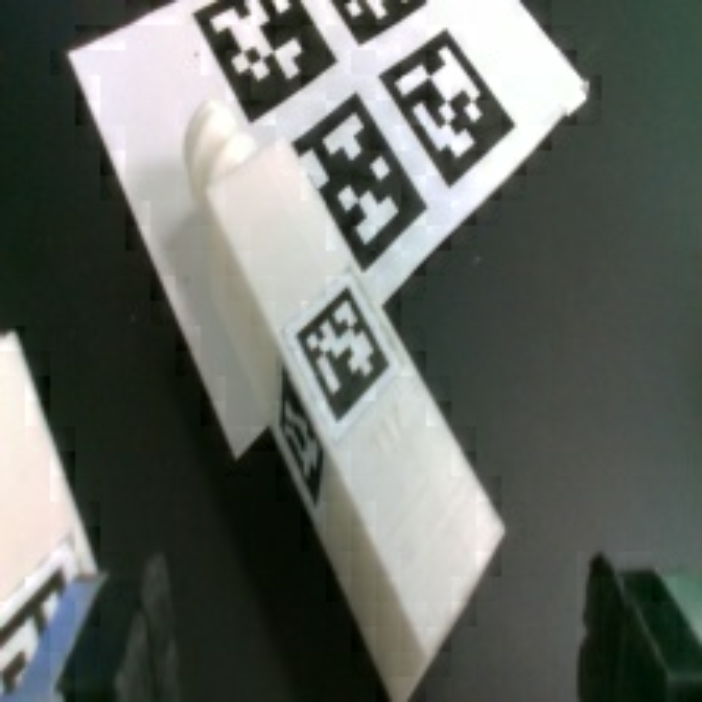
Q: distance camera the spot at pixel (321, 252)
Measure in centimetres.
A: ~15.4 centimetres.
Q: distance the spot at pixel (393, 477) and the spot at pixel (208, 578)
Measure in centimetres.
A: ~5.8 centimetres.
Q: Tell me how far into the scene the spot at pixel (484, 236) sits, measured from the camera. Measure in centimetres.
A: ~21.0 centimetres.
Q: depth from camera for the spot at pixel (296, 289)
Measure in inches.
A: ~5.8 inches.
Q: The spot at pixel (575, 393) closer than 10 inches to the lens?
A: Yes.
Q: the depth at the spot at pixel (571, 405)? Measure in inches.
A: ~7.4 inches.
